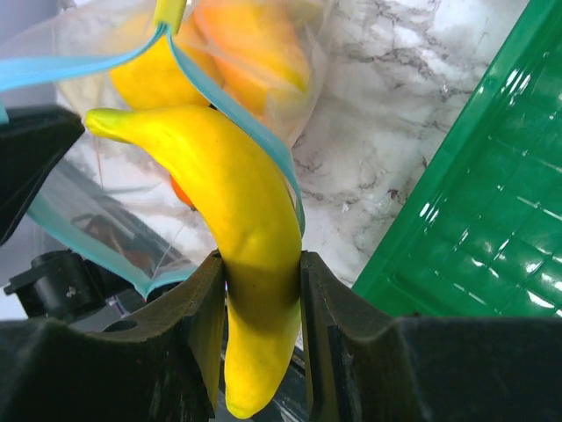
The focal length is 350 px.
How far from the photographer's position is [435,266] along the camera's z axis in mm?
283

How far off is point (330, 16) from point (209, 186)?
23.1 cm

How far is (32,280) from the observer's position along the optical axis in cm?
39.1

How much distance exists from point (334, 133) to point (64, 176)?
491 millimetres

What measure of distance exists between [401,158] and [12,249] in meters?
0.744

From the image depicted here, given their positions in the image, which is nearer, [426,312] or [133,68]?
[133,68]

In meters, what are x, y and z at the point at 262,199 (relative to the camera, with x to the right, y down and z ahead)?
(-0.007, -0.005, 0.124)

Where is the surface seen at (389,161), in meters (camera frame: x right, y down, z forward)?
(0.088, -0.043, 0.285)

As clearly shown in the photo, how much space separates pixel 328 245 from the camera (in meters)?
0.336

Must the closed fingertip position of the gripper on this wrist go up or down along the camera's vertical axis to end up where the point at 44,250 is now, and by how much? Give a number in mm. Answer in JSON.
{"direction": "down", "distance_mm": 56}

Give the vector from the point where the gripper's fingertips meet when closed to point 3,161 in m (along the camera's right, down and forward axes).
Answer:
(-0.119, -0.043, 0.003)

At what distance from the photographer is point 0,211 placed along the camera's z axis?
0.166m

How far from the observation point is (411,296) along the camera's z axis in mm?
297

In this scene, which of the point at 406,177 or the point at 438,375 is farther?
the point at 406,177

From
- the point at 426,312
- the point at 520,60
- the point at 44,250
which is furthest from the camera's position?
the point at 44,250

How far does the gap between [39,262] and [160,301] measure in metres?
0.414

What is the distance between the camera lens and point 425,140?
0.876 ft

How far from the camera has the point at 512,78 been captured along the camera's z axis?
183 mm

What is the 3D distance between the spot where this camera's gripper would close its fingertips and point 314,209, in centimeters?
19.0

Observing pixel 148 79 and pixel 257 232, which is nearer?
pixel 257 232

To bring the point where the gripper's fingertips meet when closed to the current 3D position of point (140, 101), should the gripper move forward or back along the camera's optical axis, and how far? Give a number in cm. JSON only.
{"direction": "forward", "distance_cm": 7.4}

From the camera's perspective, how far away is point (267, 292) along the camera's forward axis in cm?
13.1

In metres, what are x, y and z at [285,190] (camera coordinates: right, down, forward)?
(0.001, -0.009, 0.134)

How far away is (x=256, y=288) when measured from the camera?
130mm

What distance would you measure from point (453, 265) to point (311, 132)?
0.166 meters

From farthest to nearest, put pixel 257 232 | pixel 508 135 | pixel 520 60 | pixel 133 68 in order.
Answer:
pixel 508 135 > pixel 133 68 > pixel 520 60 > pixel 257 232

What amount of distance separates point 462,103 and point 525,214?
9.1cm
